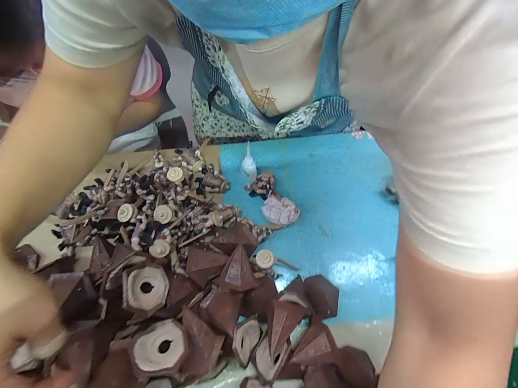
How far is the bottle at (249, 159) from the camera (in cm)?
43.6
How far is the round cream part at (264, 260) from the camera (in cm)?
35.8
